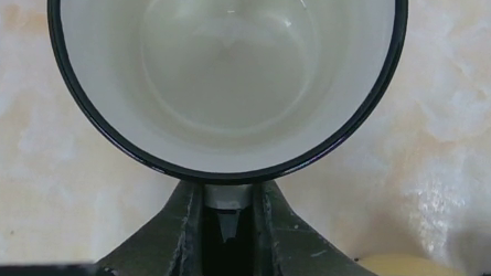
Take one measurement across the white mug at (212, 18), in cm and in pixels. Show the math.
True span ≈ 8.8 cm
Endpoints: (49, 18), (405, 18)
Apparent span = 405 − 49 = 356 px
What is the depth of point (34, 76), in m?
0.220
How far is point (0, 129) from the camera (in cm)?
22.2
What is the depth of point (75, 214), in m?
0.223
